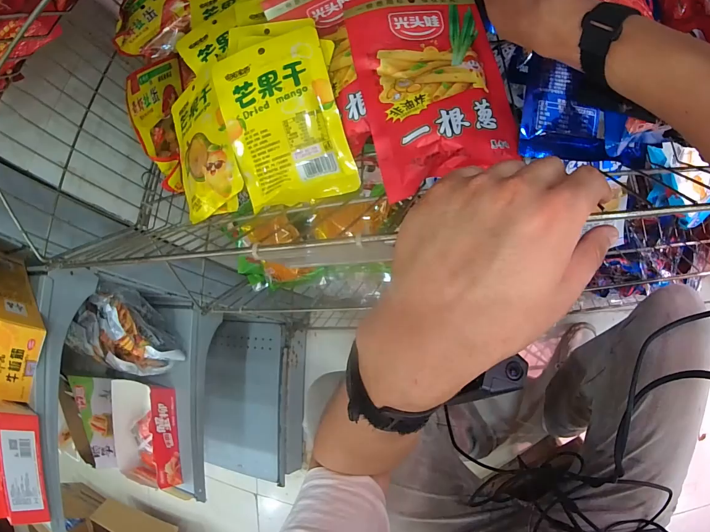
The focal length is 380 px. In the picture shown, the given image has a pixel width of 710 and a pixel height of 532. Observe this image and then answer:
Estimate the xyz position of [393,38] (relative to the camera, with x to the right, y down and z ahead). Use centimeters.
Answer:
(3.2, -22.1, 32.0)

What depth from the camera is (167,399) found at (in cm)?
64.5

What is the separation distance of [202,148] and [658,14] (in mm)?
491

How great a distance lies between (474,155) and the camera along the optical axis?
0.298 metres

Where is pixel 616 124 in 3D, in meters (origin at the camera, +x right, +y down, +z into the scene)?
(0.213, -0.115, 0.242)

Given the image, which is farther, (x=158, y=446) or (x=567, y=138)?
(x=158, y=446)

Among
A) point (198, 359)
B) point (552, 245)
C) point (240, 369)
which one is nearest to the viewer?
point (552, 245)

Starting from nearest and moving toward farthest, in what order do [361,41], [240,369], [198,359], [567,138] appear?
[567,138] < [361,41] < [198,359] < [240,369]

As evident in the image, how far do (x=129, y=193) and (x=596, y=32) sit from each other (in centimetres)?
61.3

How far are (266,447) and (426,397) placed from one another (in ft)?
3.186

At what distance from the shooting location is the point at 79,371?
785 millimetres

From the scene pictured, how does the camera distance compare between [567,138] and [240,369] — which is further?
[240,369]

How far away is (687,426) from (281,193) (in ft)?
1.744

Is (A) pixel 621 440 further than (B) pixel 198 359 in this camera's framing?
No

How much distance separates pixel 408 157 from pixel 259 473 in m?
1.034

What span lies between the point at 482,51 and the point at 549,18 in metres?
0.139

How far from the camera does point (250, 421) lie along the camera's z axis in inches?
38.54

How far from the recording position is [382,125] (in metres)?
0.316

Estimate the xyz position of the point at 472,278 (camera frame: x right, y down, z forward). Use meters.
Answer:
(0.050, 0.006, 0.157)

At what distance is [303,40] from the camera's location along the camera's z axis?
0.323m

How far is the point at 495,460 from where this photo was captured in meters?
0.788

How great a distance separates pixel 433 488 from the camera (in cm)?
41.9

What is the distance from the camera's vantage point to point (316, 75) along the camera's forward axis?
33.3 centimetres
